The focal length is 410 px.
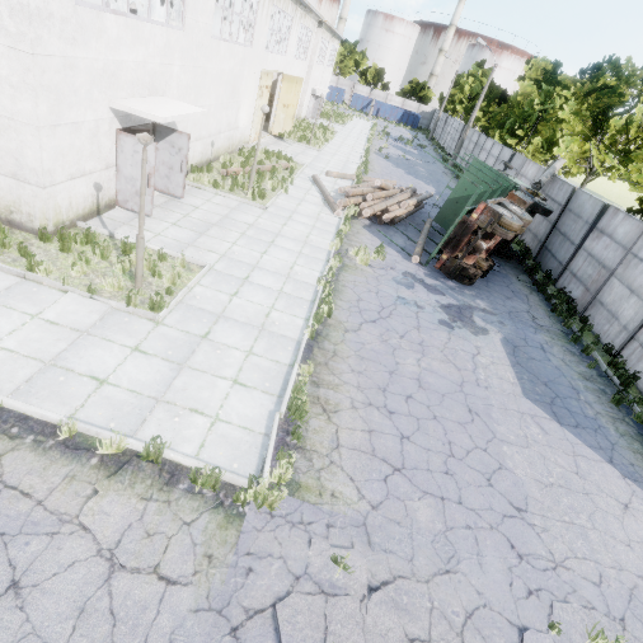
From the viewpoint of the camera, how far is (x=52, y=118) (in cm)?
888

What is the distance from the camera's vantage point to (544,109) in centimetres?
3222

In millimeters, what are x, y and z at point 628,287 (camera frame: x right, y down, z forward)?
(10224, -1104, 14181)

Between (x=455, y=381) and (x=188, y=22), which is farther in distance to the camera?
(x=188, y=22)

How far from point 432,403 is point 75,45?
1114cm

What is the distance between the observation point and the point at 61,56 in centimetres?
862

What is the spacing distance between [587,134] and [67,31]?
26651 mm

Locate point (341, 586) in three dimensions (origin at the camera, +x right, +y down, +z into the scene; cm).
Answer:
(24, 341, 515)

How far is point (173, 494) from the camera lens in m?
5.43

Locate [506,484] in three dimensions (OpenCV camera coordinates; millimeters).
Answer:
(3367, 3004, 7549)

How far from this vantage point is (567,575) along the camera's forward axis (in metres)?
6.33

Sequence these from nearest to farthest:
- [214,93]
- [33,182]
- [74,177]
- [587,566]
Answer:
1. [587,566]
2. [33,182]
3. [74,177]
4. [214,93]

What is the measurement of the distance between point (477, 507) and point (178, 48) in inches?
609

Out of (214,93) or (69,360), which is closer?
(69,360)

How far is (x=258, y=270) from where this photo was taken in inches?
463

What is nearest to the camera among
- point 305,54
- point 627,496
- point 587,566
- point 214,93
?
point 587,566

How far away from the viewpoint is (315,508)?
595 cm

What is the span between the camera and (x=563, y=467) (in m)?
8.45

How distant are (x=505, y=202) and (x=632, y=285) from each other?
4984 mm

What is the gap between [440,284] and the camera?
14946mm

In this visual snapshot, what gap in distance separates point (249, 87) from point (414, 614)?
2367 cm

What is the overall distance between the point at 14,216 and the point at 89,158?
239 cm

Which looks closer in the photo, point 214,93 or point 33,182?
point 33,182
